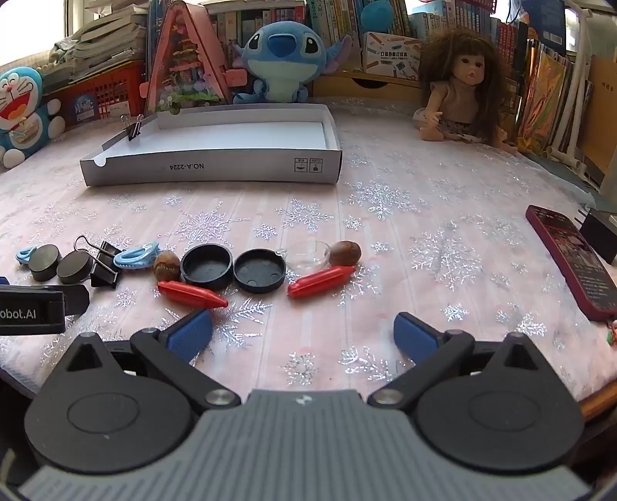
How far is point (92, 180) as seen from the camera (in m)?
0.270

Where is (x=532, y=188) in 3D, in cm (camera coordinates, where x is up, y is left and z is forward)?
(8.5, -34.3, 32.7)

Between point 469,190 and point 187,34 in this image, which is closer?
point 469,190

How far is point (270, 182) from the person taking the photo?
0.281 metres

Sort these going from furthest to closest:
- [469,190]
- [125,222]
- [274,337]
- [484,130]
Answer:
[484,130]
[469,190]
[125,222]
[274,337]

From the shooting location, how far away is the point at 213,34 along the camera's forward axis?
1.441 feet

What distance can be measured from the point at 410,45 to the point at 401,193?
0.436 meters

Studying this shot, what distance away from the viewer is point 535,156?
465mm

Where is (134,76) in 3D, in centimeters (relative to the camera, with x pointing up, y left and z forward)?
(37.6, 38.2, 47.6)

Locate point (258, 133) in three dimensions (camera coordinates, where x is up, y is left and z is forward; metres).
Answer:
(0.167, 0.070, 0.402)

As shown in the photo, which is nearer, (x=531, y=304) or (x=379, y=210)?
(x=531, y=304)

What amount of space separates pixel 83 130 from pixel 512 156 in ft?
3.050

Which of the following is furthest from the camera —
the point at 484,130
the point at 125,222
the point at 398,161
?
the point at 484,130

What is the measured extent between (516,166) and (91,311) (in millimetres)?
589

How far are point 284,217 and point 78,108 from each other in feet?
2.339

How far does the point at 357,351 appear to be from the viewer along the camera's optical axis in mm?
143

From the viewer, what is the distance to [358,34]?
0.509 m

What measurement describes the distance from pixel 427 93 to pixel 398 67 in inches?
3.52

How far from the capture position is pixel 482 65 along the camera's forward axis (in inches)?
14.78

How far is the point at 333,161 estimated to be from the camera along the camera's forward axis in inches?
10.51

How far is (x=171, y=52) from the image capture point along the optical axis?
40.2 centimetres

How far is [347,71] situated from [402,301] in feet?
1.725

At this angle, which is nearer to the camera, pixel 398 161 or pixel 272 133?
pixel 398 161
